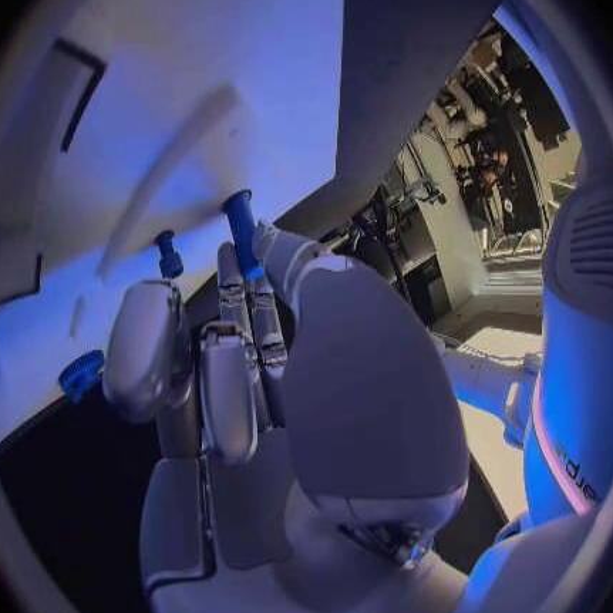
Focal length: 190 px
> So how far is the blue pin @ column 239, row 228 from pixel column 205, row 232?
34 millimetres.
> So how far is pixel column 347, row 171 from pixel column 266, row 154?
149 millimetres.
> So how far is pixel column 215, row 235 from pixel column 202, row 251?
19 millimetres.
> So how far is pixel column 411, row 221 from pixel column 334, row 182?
1322 millimetres.
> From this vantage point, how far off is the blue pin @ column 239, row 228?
110 millimetres.
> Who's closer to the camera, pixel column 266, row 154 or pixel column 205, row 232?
Pixel column 266, row 154.
